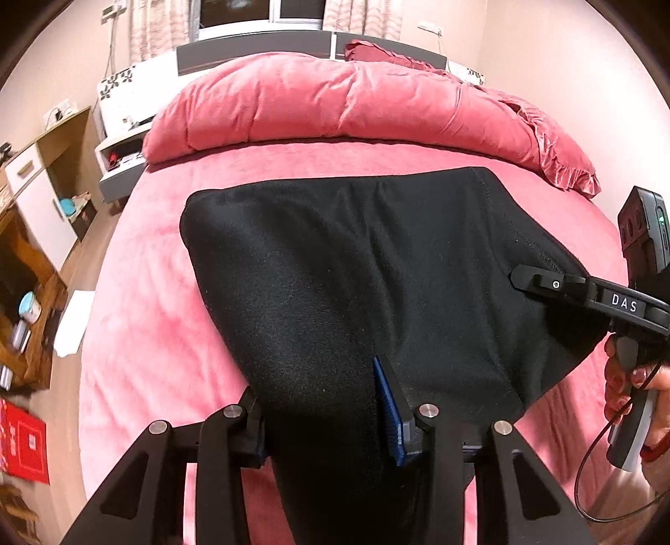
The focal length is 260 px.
Tell me how far into the scene the black pants @ <377, 268> sits, measured from the camera. A rough figure will do.
Answer: Maybe 153 mm.
Tell me how far into the scene the pink bed @ <138, 319> sits, measured from the camera. A rough figure will do.
Answer: Maybe 211 mm.
Tell me how far into the scene the surface at <204, 379> sits, measured from the camera. A rough figure will do.
Answer: Maybe 180 mm.
Tell me how far into the scene the surface at <328, 474> sits, measured from the camera. A rough figure will do.
Answer: Maybe 84 mm.
Tell me how far into the scene the surface at <142, 197> sits, measured from the camera. A rough figure will do.
Answer: Maybe 358 mm.
Tell me how far into the scene the surface at <399, 488> sits, measured from the camera. A rough figure will do.
Answer: Maybe 80 mm.
How far back from the lens is the surface at <333, 457>? A rough figure will do.
Answer: I'd estimate 87 mm.
Please report how much more distance separates the camera from the surface at <128, 230> than from the surface at <267, 285>. A rough figure will do.
Answer: About 176 mm.
